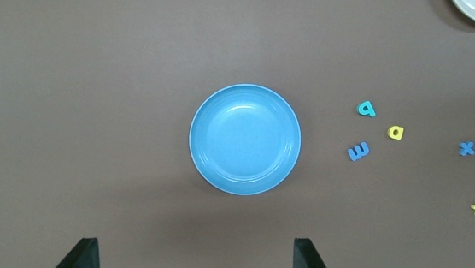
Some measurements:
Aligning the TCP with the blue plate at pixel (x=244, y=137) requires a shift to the right.
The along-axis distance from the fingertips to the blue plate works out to 44.3 centimetres.
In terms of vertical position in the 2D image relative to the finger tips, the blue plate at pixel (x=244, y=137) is further up.
